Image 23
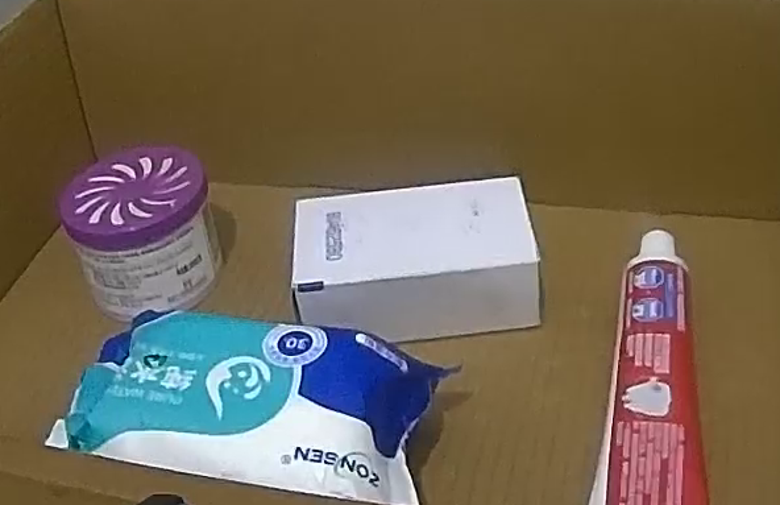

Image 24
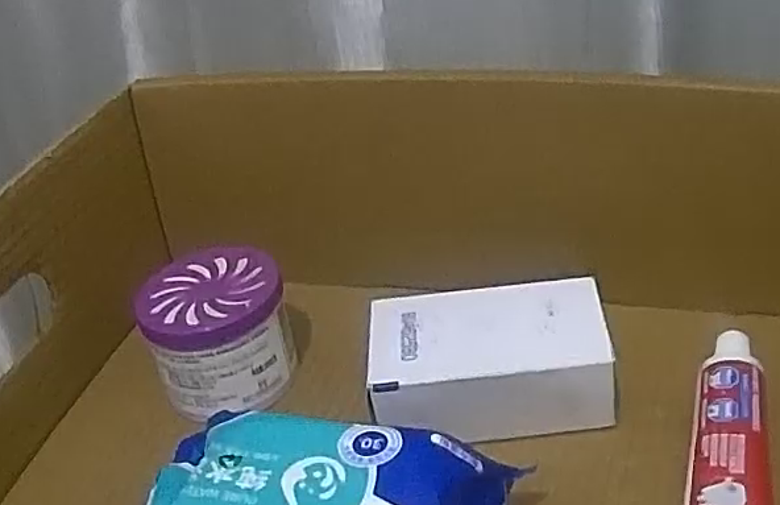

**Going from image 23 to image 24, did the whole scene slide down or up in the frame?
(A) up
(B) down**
B

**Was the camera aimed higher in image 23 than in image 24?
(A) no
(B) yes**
A

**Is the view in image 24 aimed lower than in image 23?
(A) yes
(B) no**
B

